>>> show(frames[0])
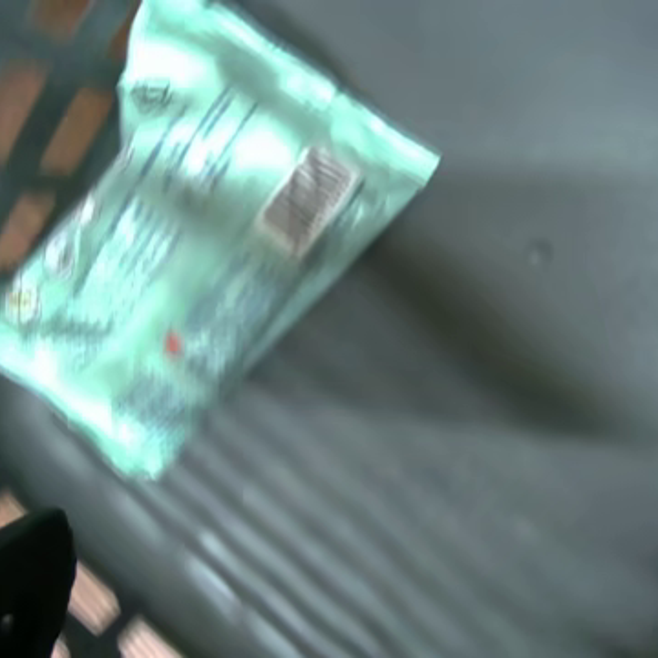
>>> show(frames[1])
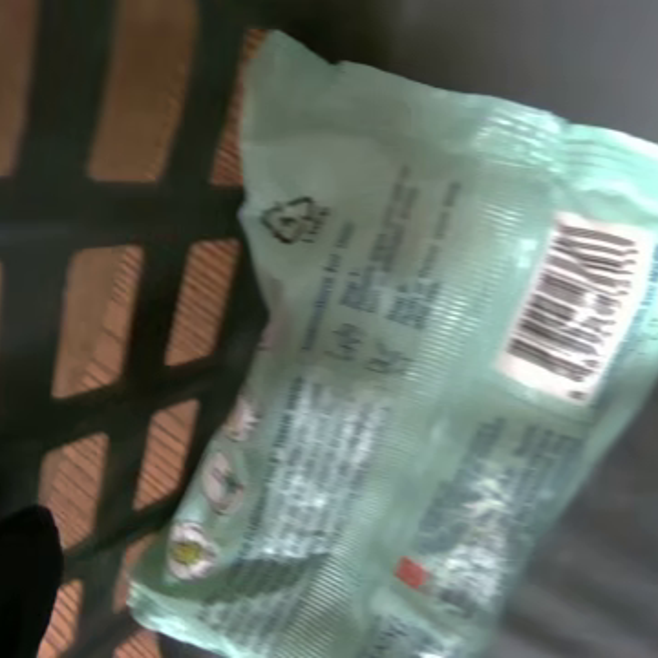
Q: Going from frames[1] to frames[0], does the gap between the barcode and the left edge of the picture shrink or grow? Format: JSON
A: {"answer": "shrink"}
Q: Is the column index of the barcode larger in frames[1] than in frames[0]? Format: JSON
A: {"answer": "yes"}
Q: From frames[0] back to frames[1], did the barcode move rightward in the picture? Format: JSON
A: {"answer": "yes"}
